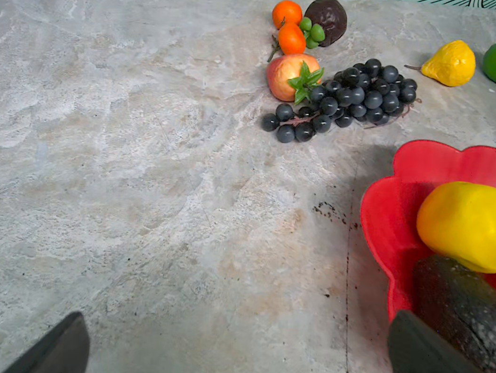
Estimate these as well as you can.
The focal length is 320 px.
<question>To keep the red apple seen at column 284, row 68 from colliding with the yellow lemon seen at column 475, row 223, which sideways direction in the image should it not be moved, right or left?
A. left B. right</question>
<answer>B</answer>
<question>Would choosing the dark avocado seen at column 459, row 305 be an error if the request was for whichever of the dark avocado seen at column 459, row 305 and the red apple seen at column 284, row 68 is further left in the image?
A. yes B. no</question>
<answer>A</answer>
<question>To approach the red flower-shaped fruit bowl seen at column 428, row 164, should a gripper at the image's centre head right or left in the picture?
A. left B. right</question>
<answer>B</answer>
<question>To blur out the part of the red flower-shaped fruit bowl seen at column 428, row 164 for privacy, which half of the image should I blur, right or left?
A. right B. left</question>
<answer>A</answer>
